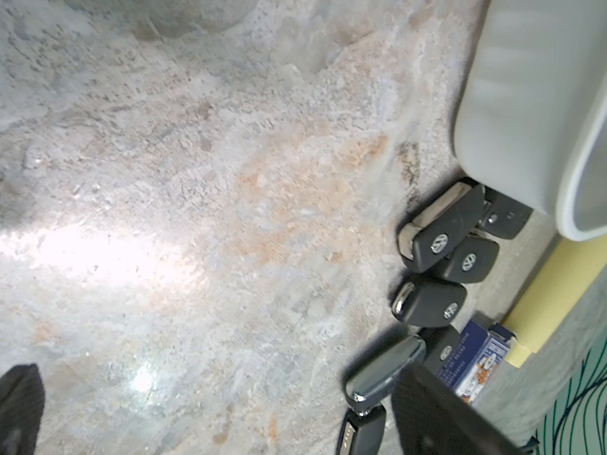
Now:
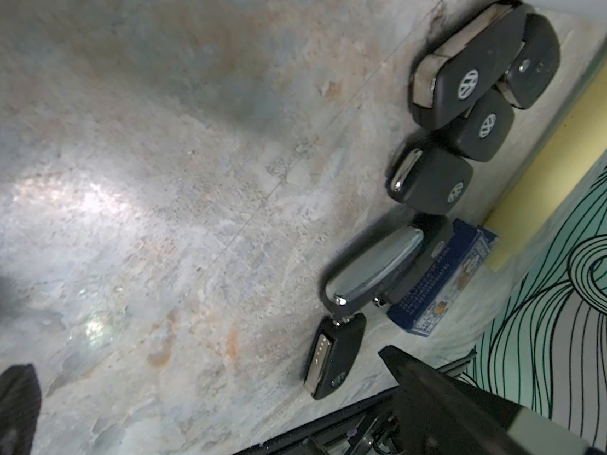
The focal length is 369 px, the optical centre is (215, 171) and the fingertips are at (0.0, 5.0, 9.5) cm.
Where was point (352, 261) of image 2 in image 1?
[367, 365]
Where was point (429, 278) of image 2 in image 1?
[447, 374]
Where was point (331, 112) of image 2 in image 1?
[336, 269]
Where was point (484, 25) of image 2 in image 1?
[452, 199]
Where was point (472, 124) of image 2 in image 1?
[455, 262]
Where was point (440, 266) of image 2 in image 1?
[457, 363]
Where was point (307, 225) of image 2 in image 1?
[326, 340]
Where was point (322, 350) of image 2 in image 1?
[349, 436]
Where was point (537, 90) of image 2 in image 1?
[515, 228]
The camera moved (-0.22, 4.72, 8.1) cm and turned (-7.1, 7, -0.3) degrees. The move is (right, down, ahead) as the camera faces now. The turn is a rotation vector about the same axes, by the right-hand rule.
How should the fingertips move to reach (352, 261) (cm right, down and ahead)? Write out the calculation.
In image 1: (367, 365)
Lens distortion: small
With the camera's turn undone = (367, 365) rotated by (7.1, -7, 0.3) degrees = (309, 304)
Disparity in x = 309 − 352 = -43 px
Pixels from centre = 309 − 215 = 94 px
Depth = (focal length × move right − pixels from centre × move ahead) ÷ disparity = (369 × (-0.22) − 94 × 8.1) ÷ (-43) = (-81.18 − 761.4) ÷ (-43) = -842.58 ÷ (-43) = 19.6 cm
Right of the camera ≈ 7.3 cm
Down from the camera ≈ 4.5 cm
Offset = (right, down, depth) − fingertips = (7.3, 4.5, 19.6) − (0.0, 5.0, 9.5) = (7.3, -0.5, 10.1) cm
Is that point where the fingertips would close? no
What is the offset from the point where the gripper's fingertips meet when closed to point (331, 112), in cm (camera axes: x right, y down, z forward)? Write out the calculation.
In image 1: (336, 269)
Lens distortion: small, but non-square pixels can throw off triangulation
Depth ≈ 14.4 cm
Right of the camera = (x − centre x) × depth ÷ focal length = (331 − 215) × 14.4 ÷ 369 = 4.5 cm
Down from the camera = (y − centre y) × depth ÷ focal length = (112 − 171) × 14.4 ÷ 369 = -2.3 cm
Offset = (right, down, depth) − fingertips = (4.5, -2.3, 14.4) − (0.0, 5.0, 9.5) = (4.5, -7.3, 4.9) cm
Is that point where the fingertips would close? no
